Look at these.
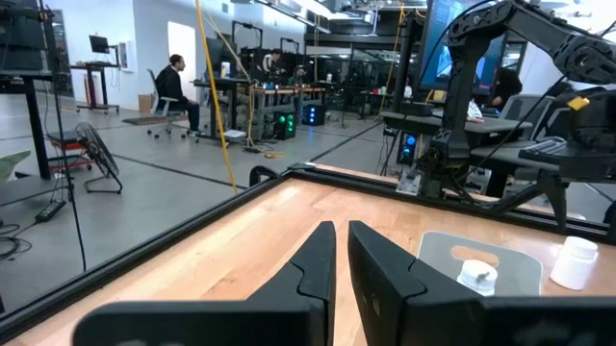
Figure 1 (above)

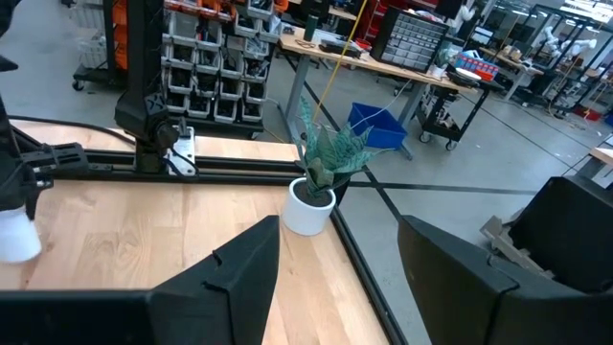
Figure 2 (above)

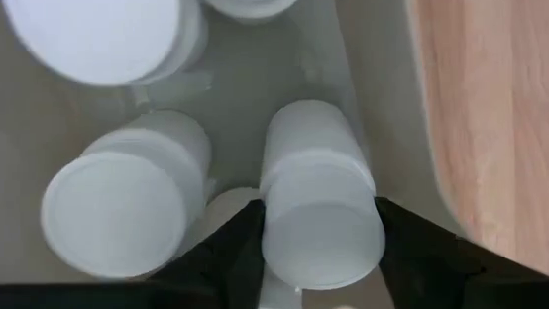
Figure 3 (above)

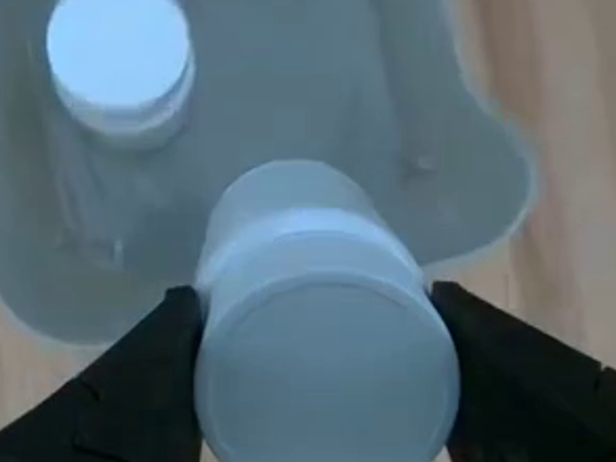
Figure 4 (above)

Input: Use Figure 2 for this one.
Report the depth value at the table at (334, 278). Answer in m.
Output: 0.55
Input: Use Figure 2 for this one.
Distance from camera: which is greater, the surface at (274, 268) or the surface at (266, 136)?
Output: surface at (266, 136)
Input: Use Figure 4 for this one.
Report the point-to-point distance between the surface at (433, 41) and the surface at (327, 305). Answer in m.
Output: 0.19
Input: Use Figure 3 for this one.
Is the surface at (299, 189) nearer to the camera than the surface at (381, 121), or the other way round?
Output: surface at (299, 189)
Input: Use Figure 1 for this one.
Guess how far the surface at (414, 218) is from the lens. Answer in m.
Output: 0.65
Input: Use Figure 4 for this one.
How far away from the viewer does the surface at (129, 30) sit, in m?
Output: 0.18
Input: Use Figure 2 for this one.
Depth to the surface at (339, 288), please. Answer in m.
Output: 0.53
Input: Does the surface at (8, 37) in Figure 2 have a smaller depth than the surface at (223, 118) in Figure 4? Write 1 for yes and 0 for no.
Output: 0
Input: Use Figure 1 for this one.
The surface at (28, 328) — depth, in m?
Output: 0.31
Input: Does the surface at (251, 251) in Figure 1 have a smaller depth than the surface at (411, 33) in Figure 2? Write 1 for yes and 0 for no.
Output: 1
